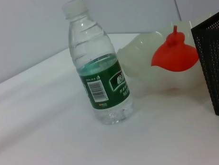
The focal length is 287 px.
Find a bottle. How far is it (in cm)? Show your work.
Position in the image: (98, 74)
Edge pixels: (70, 1), (121, 120)
Span in pixels = √((121 - 70)² + (120 - 1)²) = 129 px
Actual span ≈ 17.8 cm
Depth = focal length · actual span / span in pixels = 287 · 17.8 / 129 = 39.6 cm
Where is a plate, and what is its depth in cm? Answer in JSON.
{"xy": [140, 60], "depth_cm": 52.2}
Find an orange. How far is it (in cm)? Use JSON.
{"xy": [175, 52], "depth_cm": 42.9}
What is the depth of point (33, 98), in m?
0.636
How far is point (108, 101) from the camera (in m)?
0.394
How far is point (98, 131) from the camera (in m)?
0.412
